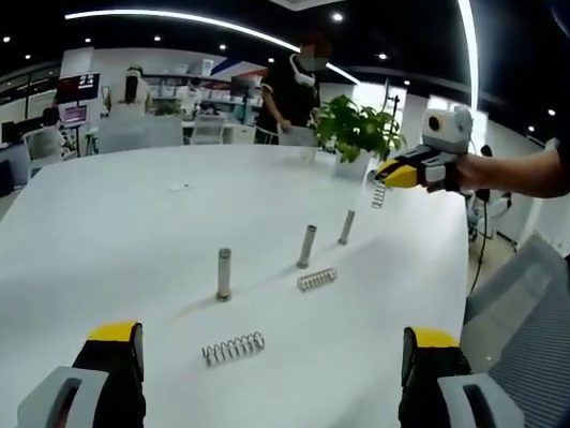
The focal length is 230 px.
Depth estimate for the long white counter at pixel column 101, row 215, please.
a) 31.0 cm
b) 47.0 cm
a
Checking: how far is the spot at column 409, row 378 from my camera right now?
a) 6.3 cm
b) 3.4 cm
a
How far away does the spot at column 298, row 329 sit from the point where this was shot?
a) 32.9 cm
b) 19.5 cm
b
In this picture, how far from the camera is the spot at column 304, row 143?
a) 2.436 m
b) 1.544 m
b
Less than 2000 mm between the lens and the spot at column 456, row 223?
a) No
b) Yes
b
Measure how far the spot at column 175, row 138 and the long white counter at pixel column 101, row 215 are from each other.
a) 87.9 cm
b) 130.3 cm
a
